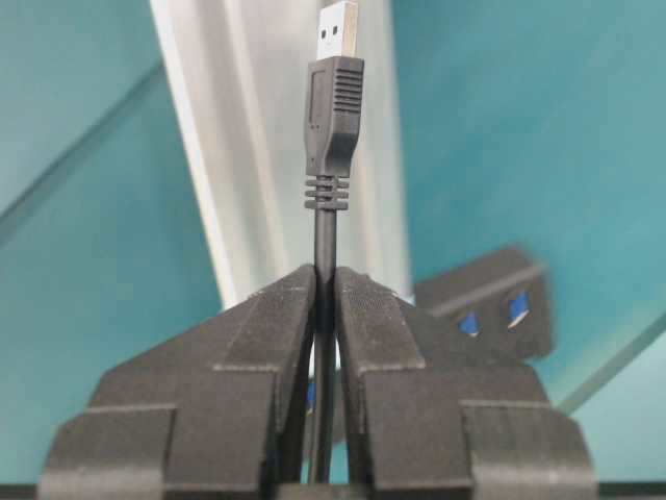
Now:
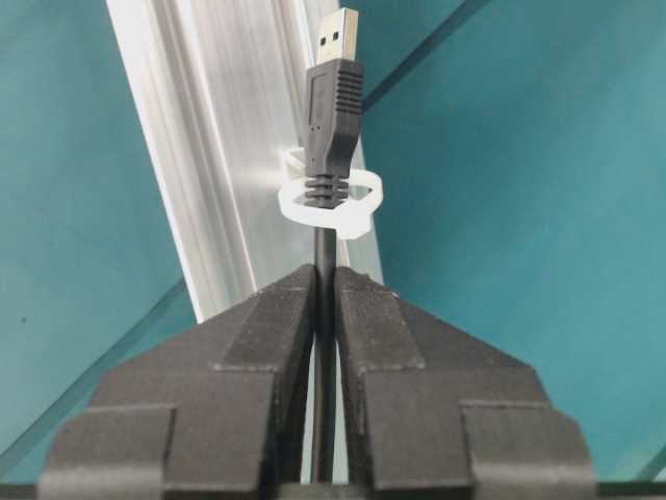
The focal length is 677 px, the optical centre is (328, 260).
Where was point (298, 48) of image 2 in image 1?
out of view
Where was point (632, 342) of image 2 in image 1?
[649, 190]
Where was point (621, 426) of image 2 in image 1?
[627, 282]
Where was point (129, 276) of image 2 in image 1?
[102, 59]
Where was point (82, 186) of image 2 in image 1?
out of view
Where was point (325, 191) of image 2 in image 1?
moved
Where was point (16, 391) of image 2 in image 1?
out of view
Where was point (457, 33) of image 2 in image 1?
out of view
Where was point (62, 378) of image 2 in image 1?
[29, 175]
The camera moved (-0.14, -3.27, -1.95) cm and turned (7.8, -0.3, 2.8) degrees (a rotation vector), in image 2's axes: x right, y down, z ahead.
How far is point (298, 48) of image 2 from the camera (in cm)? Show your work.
Match in image 1: out of view, so can't triangulate
Depth: about 18.5 cm
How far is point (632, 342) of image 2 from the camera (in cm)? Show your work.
Match in image 1: (649, 190)
Lens distortion: small
Corrected for the turn = (649, 190) rotated by (-7.8, 0.3, -2.8) degrees = (650, 267)
Disparity in y = 267 - 342 = -75 px
Pixels from centre = 267 - 260 = 7 px
Depth = (focal length * move down - pixels from centre * move ahead) / disparity = (677 * (-3.27) - 7 * (-1.95)) / (-75) = (-2213.79 - (-13.65)) / (-75) = -2200.14 / (-75) = 29.3 cm
